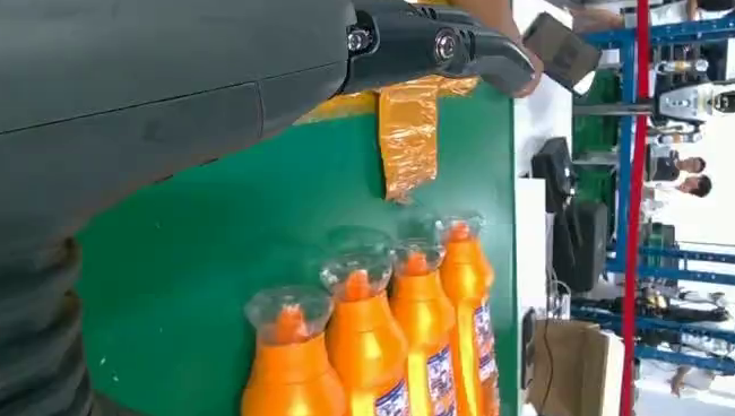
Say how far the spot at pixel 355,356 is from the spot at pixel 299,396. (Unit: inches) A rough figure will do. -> Just about 3 inches.
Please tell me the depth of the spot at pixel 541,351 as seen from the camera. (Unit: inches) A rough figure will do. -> Close to 41 inches.
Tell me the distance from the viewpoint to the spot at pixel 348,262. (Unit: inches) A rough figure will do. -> Its depth is about 18 inches.
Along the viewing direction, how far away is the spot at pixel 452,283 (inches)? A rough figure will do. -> 23 inches.
